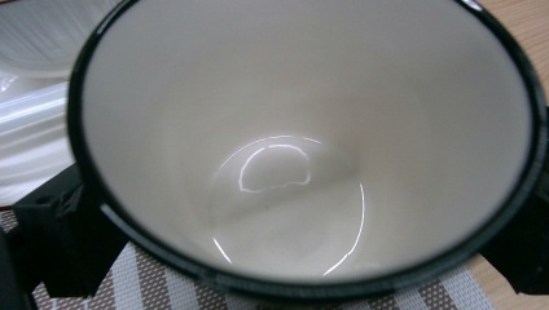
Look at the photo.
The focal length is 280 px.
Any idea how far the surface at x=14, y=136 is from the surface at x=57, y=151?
Somewhere around 20 mm.
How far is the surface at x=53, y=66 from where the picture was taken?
That's 132 mm.
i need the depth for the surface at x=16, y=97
Depth: 126 mm.
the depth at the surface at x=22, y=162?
The depth is 147 mm.
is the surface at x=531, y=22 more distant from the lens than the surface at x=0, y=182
Yes
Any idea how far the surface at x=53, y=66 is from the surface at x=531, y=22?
About 316 mm.
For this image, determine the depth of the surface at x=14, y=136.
The surface at x=14, y=136 sits about 143 mm away.
